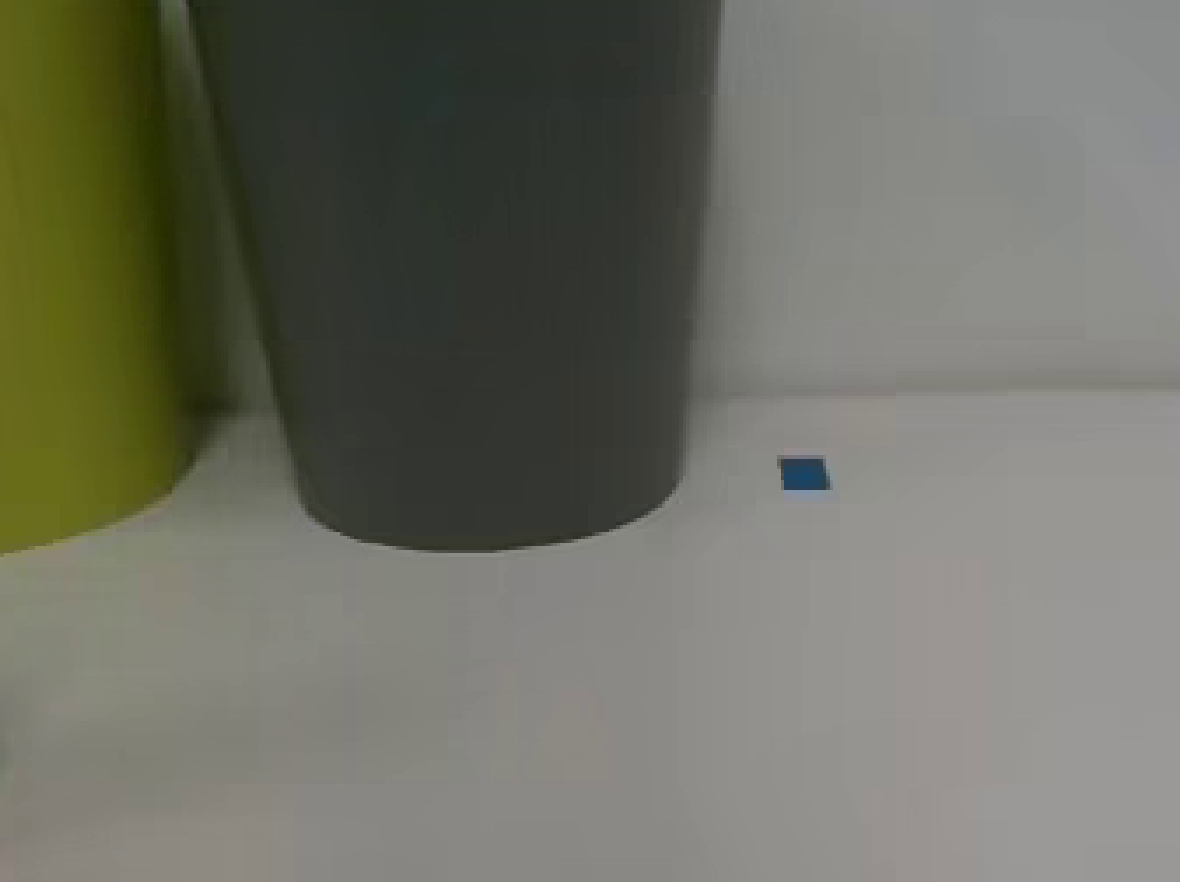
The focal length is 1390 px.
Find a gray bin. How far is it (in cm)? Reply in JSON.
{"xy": [467, 162], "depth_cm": 43.4}
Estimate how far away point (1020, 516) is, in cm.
52.1
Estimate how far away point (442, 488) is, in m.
0.493
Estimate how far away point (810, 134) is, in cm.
61.1
